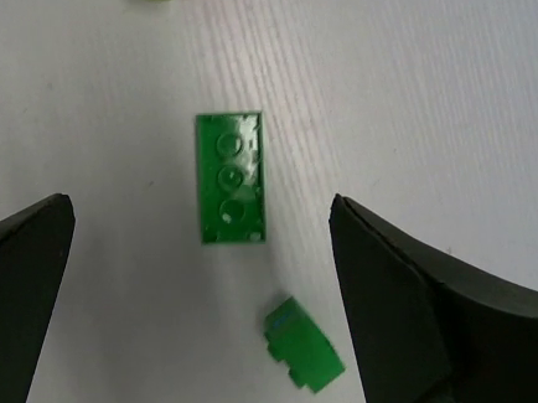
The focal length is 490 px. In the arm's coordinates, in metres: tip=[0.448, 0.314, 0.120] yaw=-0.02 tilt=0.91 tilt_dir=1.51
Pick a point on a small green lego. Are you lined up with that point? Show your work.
Small green lego: pixel (299, 344)
Where the gripper would land if lowered straight down: (200, 189)
Offset right in the image ~ 0.045 m
Offset up in the image ~ -0.069 m
Image right, in the arm's axes = (cos(yaw), sin(yaw)) = (cos(-0.02), sin(-0.02)) = (1.000, -0.020)
Image up, in the arm's axes = (-sin(yaw), cos(yaw)) = (0.020, 1.000)
Move = offset right * image right + offset up * image up = 0.045 * (1.000, -0.020) + (-0.069) * (0.020, 1.000) = (0.044, -0.070) m
Goal = tip + move = (0.448, 0.314) + (0.044, -0.070) = (0.492, 0.244) m
Distance to move = sqrt(0.044**2 + (-0.070)**2) = 0.083 m
Lined up (within 0.02 m)? 0.083 >= 0.02, so no
